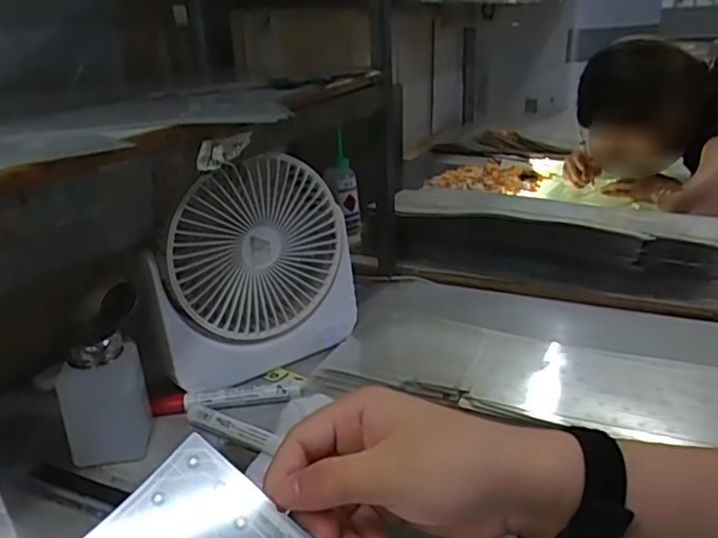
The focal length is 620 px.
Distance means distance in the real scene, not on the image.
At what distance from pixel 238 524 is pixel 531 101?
213.5cm

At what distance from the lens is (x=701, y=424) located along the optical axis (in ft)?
1.567

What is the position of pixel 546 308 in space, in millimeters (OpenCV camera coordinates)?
(211, 44, 697)

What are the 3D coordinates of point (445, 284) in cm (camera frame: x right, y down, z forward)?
(10.7, 1.9, 76.7)

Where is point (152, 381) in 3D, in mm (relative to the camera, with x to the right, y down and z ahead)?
(-186, 101, 557)

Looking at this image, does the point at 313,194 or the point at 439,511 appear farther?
the point at 313,194

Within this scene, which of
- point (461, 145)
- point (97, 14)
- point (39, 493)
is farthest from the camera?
point (461, 145)

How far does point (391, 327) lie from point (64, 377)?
32.4 centimetres

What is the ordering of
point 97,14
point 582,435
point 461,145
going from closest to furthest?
point 582,435 < point 97,14 < point 461,145

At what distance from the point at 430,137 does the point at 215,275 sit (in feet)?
4.505

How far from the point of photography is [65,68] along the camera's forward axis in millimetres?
635

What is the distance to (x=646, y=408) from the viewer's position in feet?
1.638

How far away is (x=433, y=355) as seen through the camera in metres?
0.593

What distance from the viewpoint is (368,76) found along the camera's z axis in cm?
61.7

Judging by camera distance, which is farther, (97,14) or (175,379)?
(97,14)

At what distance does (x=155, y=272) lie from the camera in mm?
508

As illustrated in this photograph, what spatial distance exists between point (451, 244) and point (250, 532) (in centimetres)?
58.5

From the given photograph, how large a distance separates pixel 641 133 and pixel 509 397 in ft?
2.874

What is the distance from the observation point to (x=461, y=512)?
28.9 centimetres

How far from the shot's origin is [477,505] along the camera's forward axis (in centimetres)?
29.1

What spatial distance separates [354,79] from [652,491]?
0.433 m

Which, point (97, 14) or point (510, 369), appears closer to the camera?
point (510, 369)

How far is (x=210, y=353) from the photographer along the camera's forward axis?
547mm
